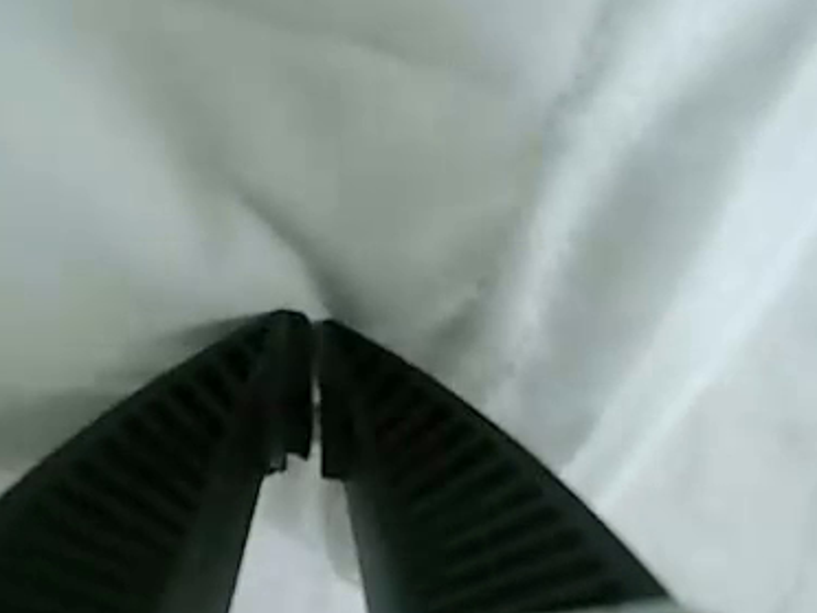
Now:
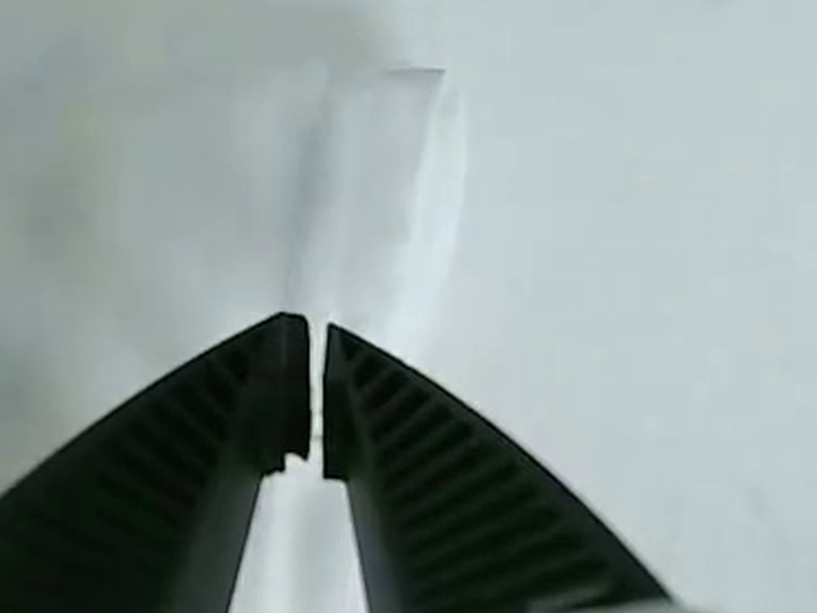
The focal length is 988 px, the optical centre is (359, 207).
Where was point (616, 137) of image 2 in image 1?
out of view
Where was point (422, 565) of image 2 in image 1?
on the gripper
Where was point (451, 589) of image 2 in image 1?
on the gripper
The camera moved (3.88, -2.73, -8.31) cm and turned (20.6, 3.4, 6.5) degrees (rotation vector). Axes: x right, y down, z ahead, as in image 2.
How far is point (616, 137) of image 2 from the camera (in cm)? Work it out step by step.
Match in image 1: out of view, so can't triangulate
Depth by eye ≈ 21.2 cm
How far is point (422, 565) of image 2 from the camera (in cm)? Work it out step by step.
Match in image 1: it moves with the camera, so can't triangulate
Depth by eye ≈ 8.9 cm
